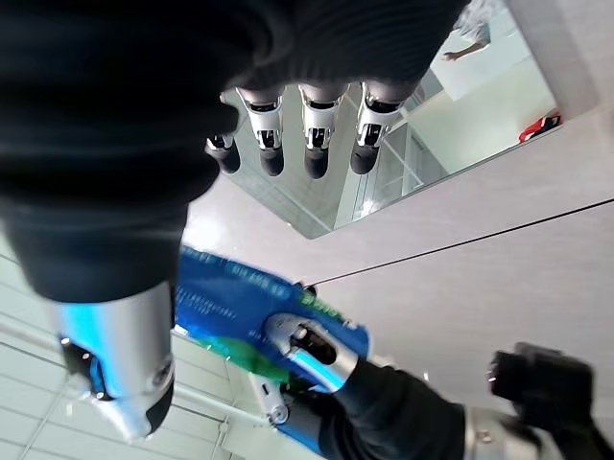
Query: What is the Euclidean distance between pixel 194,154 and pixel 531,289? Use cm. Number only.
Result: 96.6
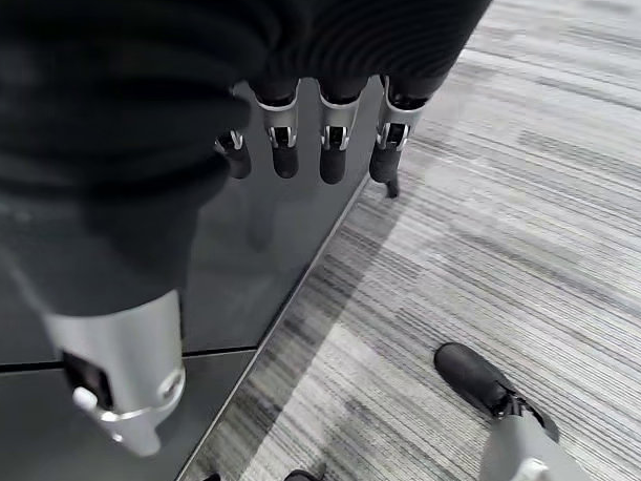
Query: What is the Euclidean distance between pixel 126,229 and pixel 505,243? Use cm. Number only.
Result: 64.0
